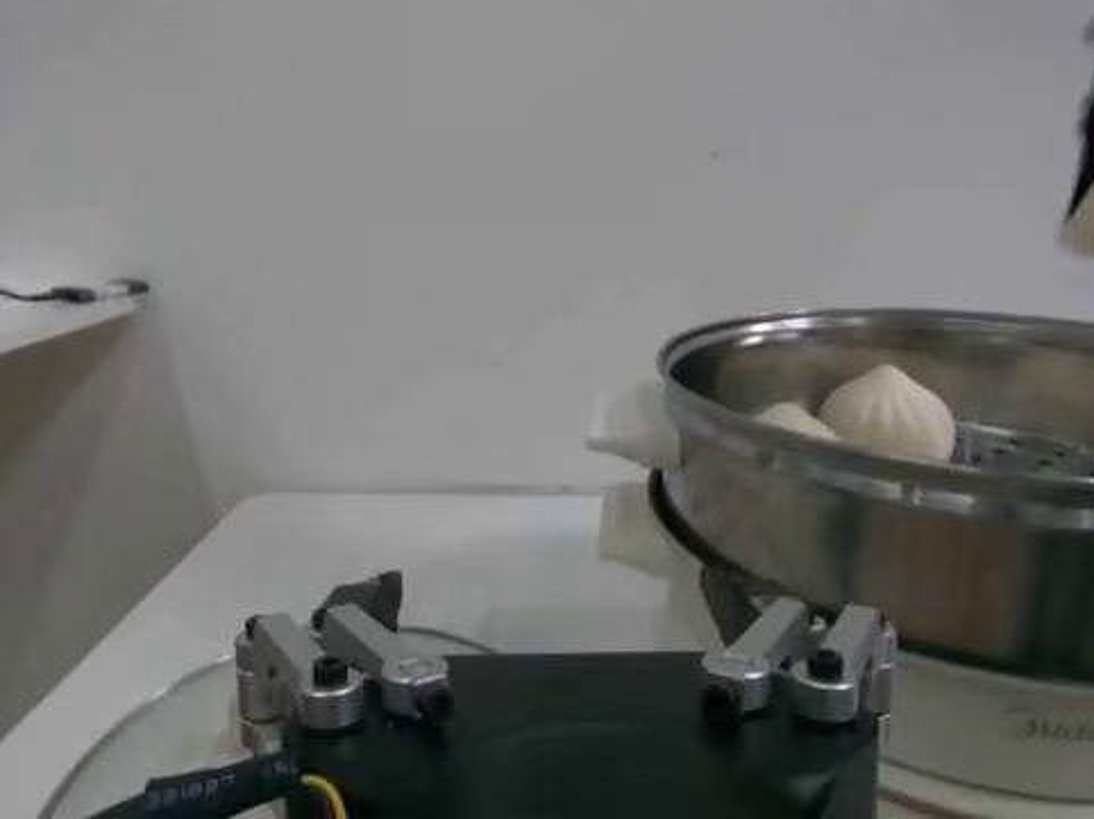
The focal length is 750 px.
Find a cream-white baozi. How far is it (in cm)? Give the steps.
Pixel: (888, 418)
Edge pixels: (828, 397), (954, 422)
Apparent size = sqrt((954 - 828)^2 + (422 - 397)^2) = 128 px
Real size ≈ 7.1 cm
Depth = focal length * real size / apparent size = 750 * 7.1 / 128 = 41.6 cm
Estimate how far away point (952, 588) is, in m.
0.251
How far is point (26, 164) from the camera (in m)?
0.706
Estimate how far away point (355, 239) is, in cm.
69.9
